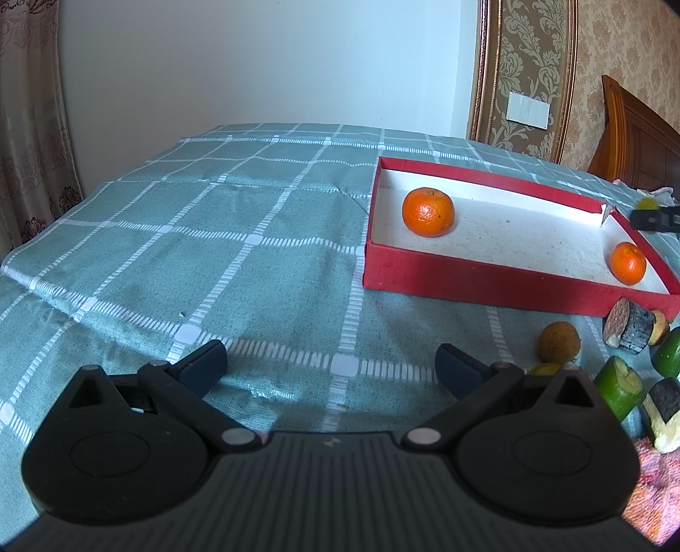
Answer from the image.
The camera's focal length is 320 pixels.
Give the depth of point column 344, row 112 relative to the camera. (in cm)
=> 80.4 cm
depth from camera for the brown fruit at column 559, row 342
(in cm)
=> 13.9 cm
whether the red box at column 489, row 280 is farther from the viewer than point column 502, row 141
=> No
